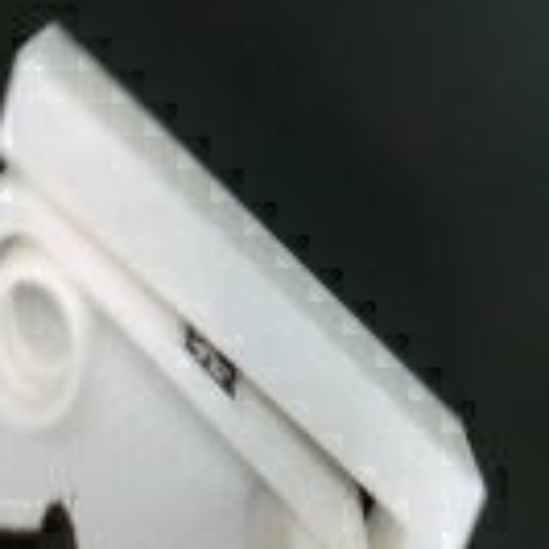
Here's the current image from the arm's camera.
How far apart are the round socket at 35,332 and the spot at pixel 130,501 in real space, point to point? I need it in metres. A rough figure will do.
0.05 meters.
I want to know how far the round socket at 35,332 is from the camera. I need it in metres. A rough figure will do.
0.23 meters.
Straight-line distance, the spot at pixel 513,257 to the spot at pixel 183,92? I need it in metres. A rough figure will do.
0.13 meters.
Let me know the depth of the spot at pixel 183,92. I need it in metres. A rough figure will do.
0.23 meters.
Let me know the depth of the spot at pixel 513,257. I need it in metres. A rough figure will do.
0.24 meters.
